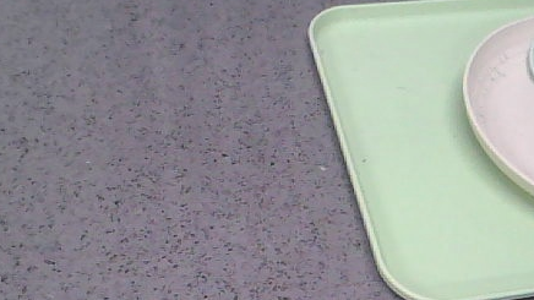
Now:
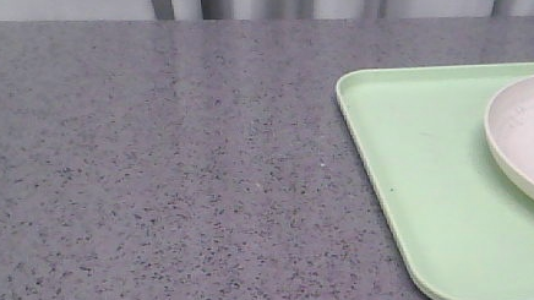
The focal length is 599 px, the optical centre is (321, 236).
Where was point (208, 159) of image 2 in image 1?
[173, 123]
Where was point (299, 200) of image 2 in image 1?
[268, 173]
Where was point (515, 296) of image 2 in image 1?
[479, 286]
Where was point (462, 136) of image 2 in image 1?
[440, 90]
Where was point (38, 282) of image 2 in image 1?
[3, 279]
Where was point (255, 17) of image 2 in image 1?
out of view
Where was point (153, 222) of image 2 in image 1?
[117, 204]
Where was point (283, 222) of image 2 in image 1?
[251, 201]
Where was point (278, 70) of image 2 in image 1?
[247, 2]
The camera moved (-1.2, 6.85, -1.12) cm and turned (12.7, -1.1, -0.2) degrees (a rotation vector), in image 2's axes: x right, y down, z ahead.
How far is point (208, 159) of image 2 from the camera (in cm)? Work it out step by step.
Same point in image 1: (173, 123)
Lens distortion: small
With the camera's turn undone = (173, 123) rotated by (-12.7, 1.1, 0.2) degrees = (188, 257)
Shift in y = 257 − 159 = 98 px
Pixels from centre = 257 − 236 = 21 px
Depth = (focal length × move down − pixels from centre × move ahead) ÷ shift = (599 × 6.85 − 21 × (-1.12)) ÷ 98 = (4103.15 − (-23.52)) ÷ 98 = 4126.67 ÷ 98 = 42.1 cm
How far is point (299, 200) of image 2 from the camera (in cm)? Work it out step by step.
Same point in image 1: (268, 173)
Lens distortion: small
With the camera's turn undone = (268, 173) rotated by (-12.7, 1.1, 0.2) degrees = (280, 306)
Shift in y = 306 − 200 = 106 px
Pixels from centre = 306 − 236 = 70 px
Depth = (focal length × move down − pixels from centre × move ahead) ÷ shift = (599 × 6.85 − 70 × (-1.12)) ÷ 106 = (4103.15 − (-78.4)) ÷ 106 = 4181.55 ÷ 106 = 39.4 cm
